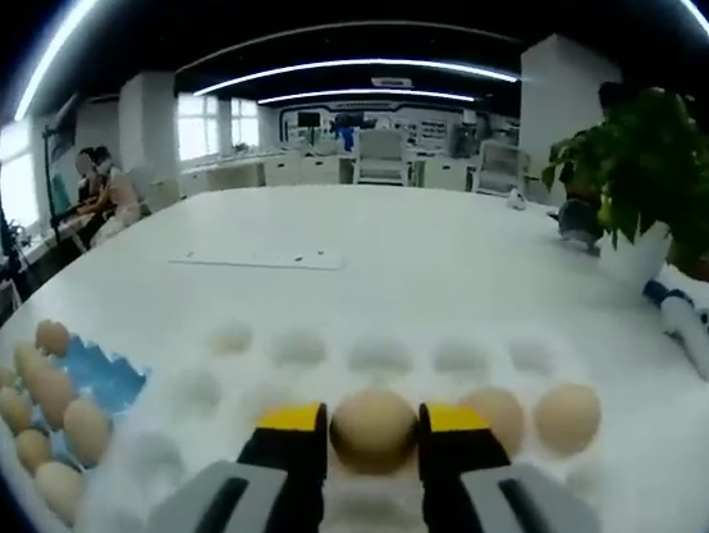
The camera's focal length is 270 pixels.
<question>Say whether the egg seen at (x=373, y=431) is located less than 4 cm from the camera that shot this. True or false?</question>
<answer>False</answer>
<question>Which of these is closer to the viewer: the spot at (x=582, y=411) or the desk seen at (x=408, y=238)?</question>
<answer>The spot at (x=582, y=411)</answer>
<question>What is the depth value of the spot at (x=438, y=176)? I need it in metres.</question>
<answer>2.227 m</answer>
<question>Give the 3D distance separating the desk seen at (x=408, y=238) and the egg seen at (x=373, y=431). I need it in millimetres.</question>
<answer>351 mm</answer>
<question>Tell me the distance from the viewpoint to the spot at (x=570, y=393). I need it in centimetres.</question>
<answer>9.5 cm</answer>
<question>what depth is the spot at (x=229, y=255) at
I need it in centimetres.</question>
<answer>37.3 cm</answer>
